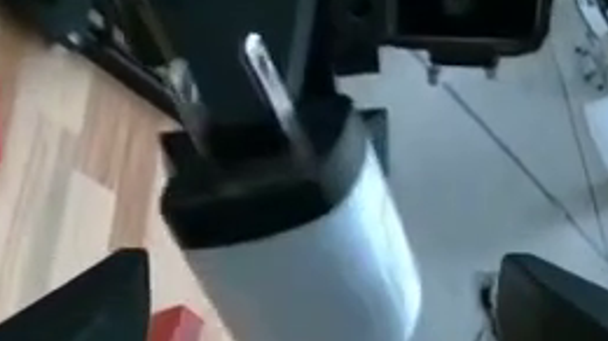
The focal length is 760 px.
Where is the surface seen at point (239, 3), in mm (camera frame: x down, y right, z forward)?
(-28, -11, 128)

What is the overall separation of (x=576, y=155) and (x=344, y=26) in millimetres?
5406

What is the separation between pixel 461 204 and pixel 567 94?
2.130 meters

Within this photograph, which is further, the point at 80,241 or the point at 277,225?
the point at 80,241

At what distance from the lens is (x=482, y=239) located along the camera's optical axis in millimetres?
3877

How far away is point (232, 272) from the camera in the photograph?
0.111m

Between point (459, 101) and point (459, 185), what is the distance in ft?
2.172

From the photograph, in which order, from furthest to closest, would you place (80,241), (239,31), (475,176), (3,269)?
(475,176) > (80,241) > (3,269) > (239,31)

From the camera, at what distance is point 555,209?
192.91 inches

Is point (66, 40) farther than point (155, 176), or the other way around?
point (155, 176)

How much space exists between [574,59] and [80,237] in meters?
5.306

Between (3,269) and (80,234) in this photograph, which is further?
(80,234)

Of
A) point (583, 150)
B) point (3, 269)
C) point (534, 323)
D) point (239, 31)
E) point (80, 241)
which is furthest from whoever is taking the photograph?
point (583, 150)

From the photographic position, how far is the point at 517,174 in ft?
15.414

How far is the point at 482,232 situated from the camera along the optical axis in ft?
12.807

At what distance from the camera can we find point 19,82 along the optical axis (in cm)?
54.8

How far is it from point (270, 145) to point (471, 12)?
0.382ft

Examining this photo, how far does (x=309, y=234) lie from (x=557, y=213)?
5.056 m

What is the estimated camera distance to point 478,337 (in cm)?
344.2

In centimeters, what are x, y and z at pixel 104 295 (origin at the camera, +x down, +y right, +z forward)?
(1.4, -2.3, 8.7)

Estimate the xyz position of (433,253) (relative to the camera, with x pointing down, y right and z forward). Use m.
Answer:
(0.361, 0.560, 3.365)

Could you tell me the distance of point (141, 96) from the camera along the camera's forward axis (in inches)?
26.04

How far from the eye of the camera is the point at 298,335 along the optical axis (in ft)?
0.375
